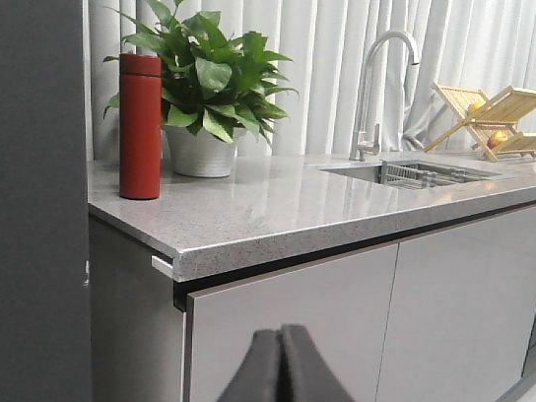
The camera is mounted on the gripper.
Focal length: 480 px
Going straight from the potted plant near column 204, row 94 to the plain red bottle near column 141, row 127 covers 22.4 cm.
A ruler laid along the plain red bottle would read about 24.3 cm.
